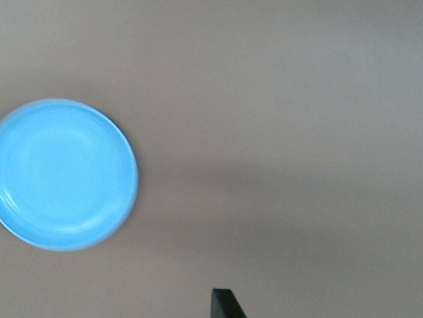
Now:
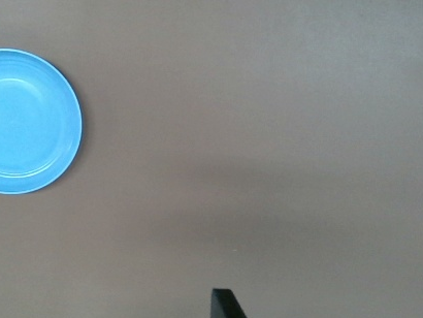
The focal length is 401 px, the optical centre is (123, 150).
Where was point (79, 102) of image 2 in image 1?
[133, 152]
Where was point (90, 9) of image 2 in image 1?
[145, 59]
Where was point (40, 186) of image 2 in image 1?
[90, 240]
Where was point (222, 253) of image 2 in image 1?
[276, 310]
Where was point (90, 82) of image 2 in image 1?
[143, 132]
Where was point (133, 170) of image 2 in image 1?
[185, 224]
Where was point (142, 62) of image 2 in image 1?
[198, 113]
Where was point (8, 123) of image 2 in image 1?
[58, 174]
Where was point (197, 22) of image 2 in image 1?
[255, 72]
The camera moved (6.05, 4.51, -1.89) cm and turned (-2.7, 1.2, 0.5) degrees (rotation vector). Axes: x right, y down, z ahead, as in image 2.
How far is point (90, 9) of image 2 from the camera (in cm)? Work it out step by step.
Match in image 1: (145, 59)
Lens distortion: small
Without the rotation = (145, 59) rotated by (2.7, -1.2, -0.5) degrees = (136, 39)
Shift in x = 136 - 90 = 46 px
Pixels from centre = 136 - 123 = 13 px
Depth = (focal length × move right - pixels from centre × move ahead) / shift = (401 × 6.05 - 13 × (-1.89)) / 46 = (2426.05 - (-24.57)) / 46 = 2450.62 / 46 = 53.3 cm
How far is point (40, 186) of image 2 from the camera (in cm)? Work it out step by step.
Match in image 1: (90, 240)
Lens distortion: small
Without the rotation = (90, 240) rotated by (2.7, -1.2, -0.5) degrees = (83, 221)
Shift in x = 83 - 40 = 43 px
Pixels from centre = 83 - 123 = -40 px
Depth = (focal length × move right - pixels from centre × move ahead) / shift = (401 × 6.05 - (-40) × (-1.89)) / 43 = (2426.05 - 75.6) / 43 = 2350.45 / 43 = 54.7 cm
